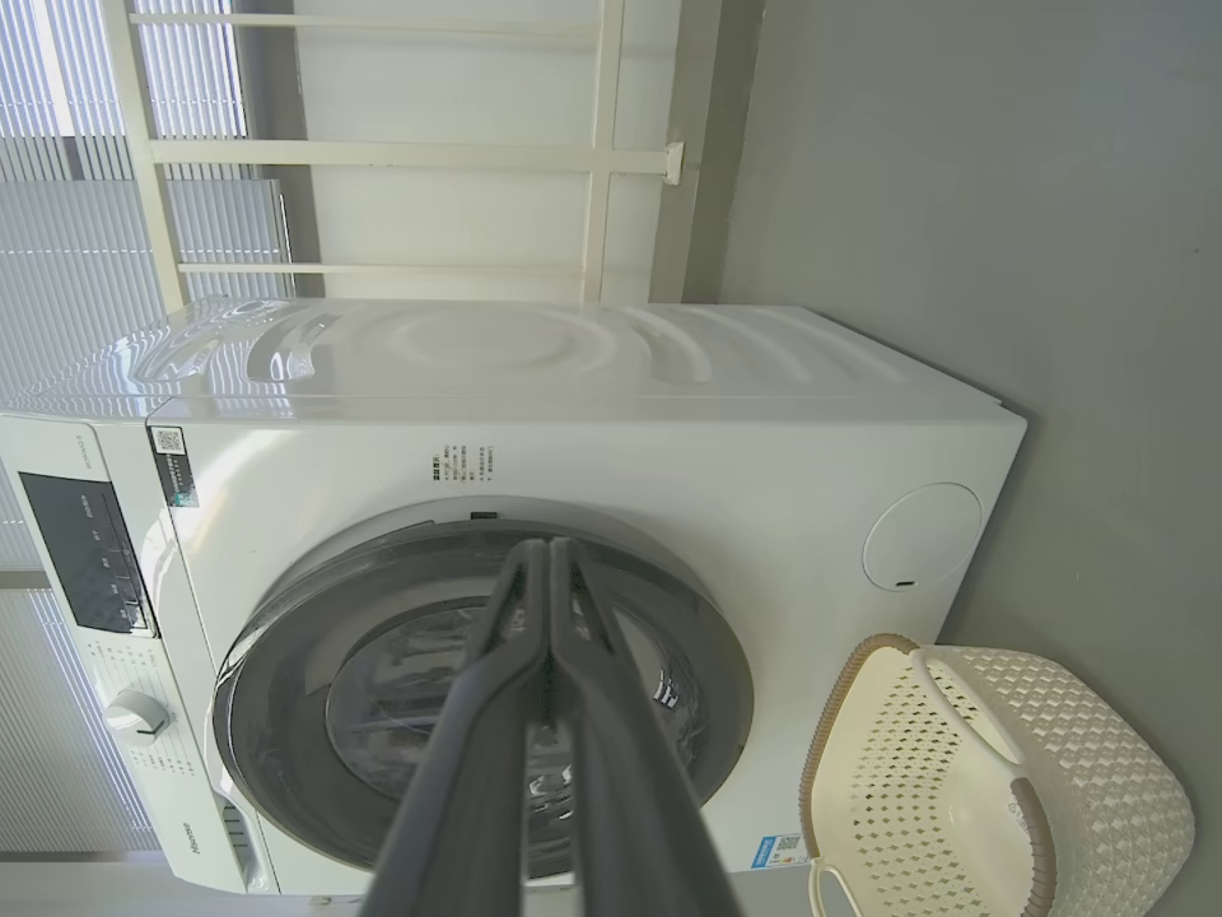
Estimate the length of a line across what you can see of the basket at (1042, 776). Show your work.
Actual size ≈ 29.0 cm
Edges: (803, 776), (1175, 776)
Apparent size = 1175 − 803 = 372 px
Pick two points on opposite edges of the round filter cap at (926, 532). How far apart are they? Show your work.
Actual size ≈ 10.4 cm
Edges: (875, 584), (969, 490)
Apparent size = √((969 − 875)² + (584 − 490)²) = 133 px
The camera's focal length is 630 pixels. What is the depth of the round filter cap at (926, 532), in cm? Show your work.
Distance from the camera = focal length × actual size / apparent size = 630 × 10.4 / 133 = 49.3 cm
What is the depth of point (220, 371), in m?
0.486
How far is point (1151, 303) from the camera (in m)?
0.384
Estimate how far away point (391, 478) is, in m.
0.434
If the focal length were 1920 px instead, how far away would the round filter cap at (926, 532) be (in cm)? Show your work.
Distance from the camera = focal length × actual size / apparent size = 1920 × 10.4 / 133 = 150.1 cm
